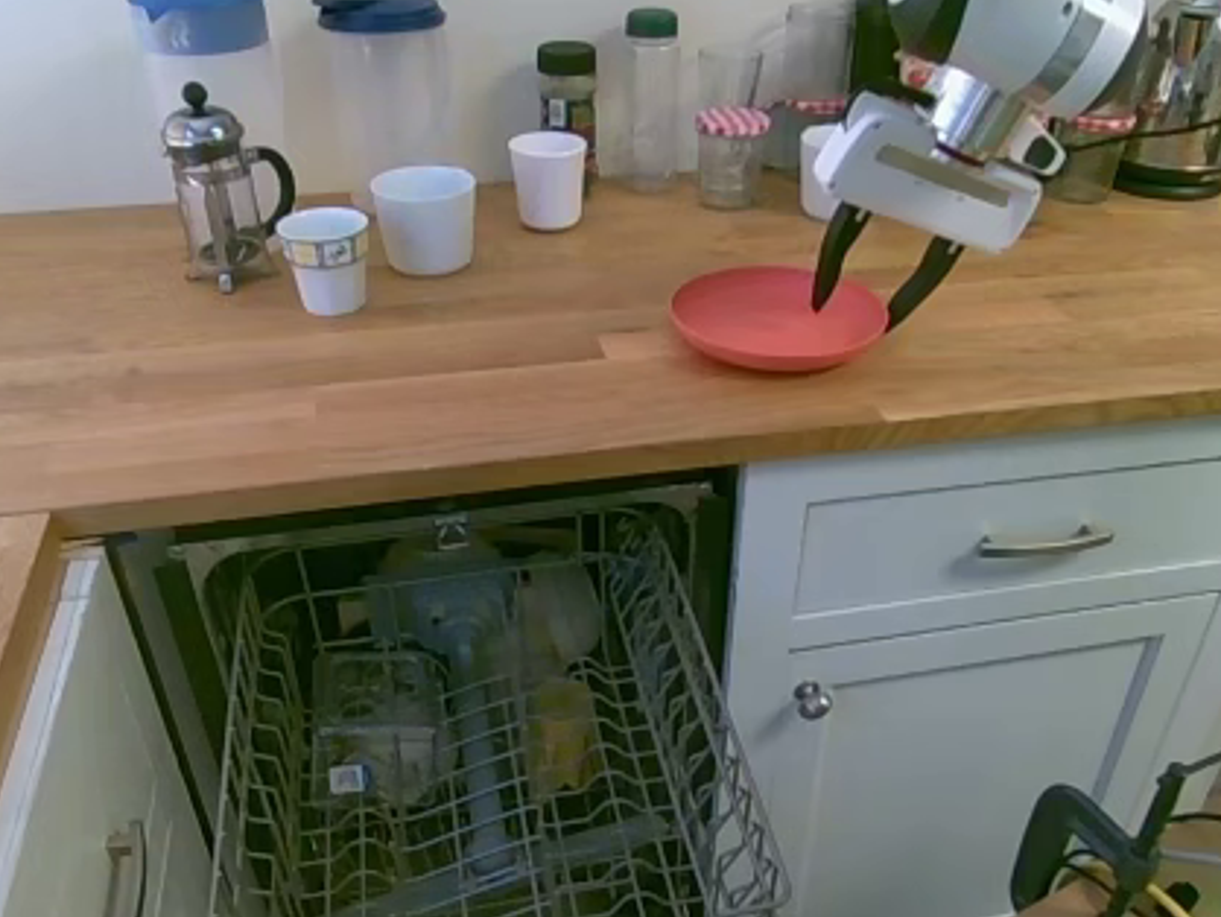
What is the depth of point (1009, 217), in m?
0.960
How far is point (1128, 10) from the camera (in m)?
0.747
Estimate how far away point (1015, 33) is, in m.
0.748
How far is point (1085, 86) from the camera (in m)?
0.769
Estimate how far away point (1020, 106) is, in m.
0.865
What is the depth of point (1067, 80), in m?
0.768
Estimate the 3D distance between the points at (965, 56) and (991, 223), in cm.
21.4
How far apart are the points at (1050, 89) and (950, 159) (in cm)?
12.6
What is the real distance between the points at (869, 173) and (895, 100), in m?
0.056
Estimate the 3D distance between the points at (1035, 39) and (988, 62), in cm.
3.2
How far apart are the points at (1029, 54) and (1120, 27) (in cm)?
5.9
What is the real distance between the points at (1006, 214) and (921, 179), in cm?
9.3
